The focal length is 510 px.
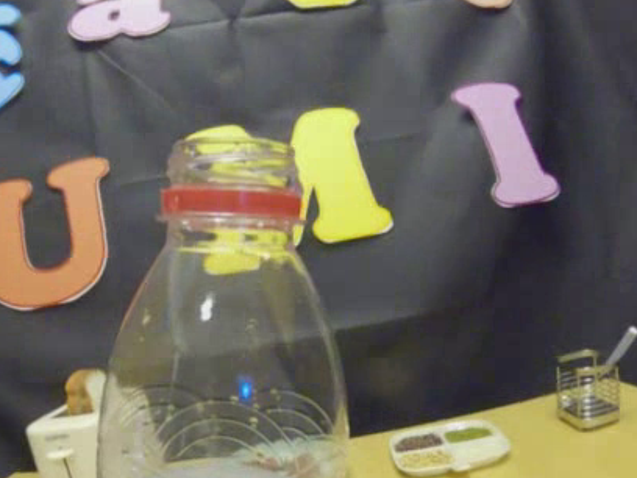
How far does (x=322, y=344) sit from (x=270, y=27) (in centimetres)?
101.8

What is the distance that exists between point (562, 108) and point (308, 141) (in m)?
0.573

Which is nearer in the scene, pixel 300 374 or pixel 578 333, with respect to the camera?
pixel 300 374

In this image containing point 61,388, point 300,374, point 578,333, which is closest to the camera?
point 300,374

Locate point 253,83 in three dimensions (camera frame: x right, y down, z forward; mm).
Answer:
(-107, -343, 934)

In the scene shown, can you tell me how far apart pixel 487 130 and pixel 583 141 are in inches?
9.41

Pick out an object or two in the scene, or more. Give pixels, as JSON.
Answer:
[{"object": "uncapped clear plastic bottle", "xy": [222, 445]}]

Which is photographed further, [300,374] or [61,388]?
[61,388]

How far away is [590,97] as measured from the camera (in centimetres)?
100.6

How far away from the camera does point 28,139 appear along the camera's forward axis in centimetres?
85.5

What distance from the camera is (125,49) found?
3.051ft

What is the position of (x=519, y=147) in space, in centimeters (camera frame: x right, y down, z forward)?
(39.9, -22.0, 94.8)

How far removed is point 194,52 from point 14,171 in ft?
1.428

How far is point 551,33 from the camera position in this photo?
3.396ft

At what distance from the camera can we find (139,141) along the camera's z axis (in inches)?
34.51

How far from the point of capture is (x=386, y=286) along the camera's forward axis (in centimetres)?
84.7

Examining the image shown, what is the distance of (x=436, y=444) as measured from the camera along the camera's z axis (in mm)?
566

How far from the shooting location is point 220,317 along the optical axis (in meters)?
0.099
